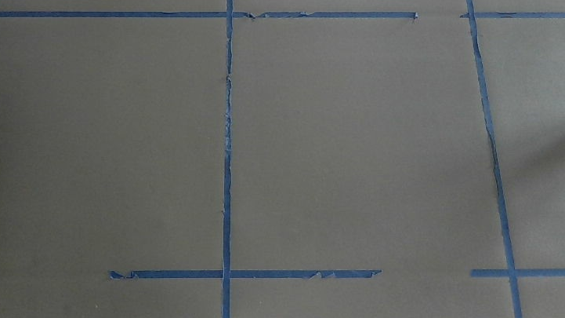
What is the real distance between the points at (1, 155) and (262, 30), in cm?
44.6
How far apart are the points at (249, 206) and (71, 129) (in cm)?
29.3
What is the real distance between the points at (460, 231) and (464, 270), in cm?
5.3
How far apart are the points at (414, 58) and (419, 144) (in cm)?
13.9
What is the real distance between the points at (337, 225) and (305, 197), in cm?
6.0
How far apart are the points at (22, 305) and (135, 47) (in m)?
0.404
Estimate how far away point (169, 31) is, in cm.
88.6
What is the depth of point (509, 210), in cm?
78.9
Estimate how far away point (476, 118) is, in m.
0.836
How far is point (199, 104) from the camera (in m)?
0.845
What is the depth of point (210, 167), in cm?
80.9
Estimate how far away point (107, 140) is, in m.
0.824
